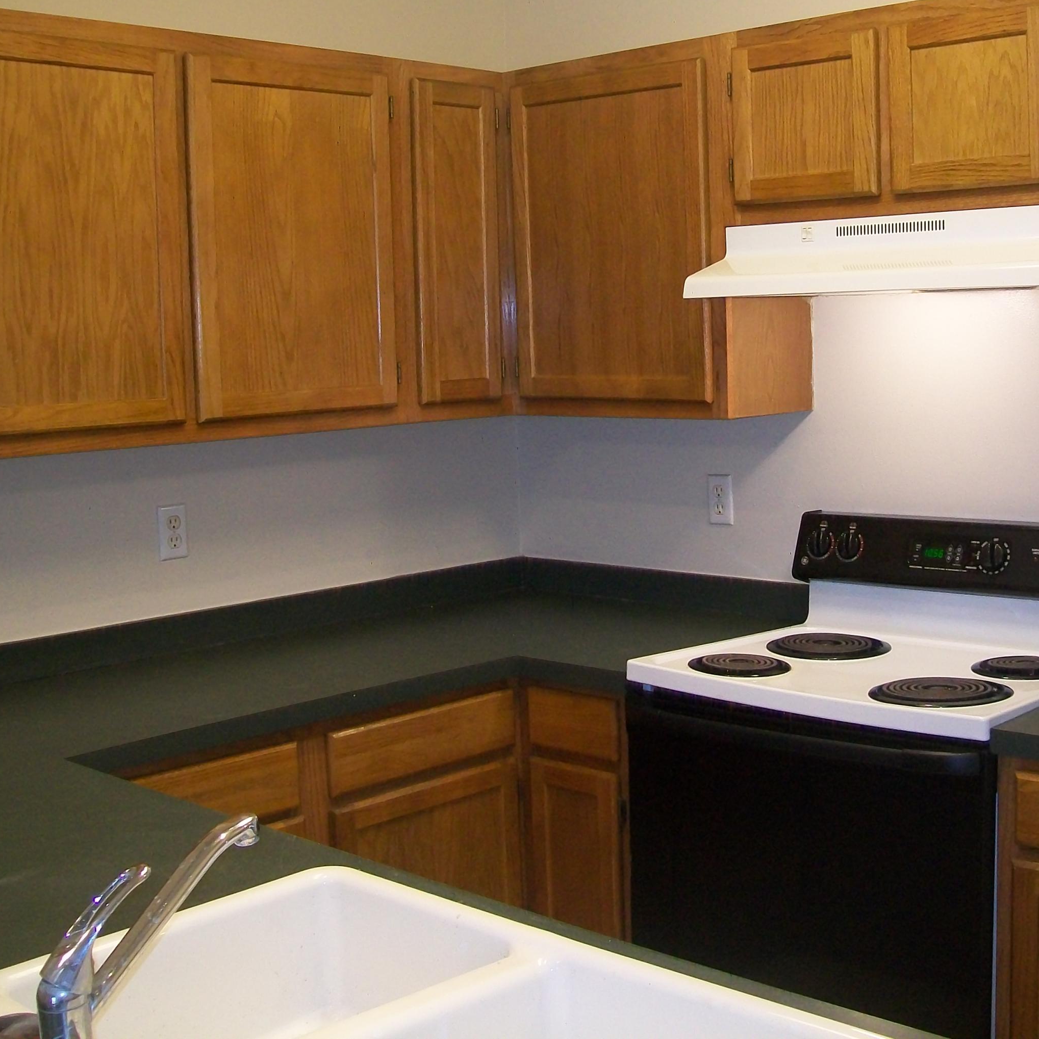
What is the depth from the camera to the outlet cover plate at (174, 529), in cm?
317.1
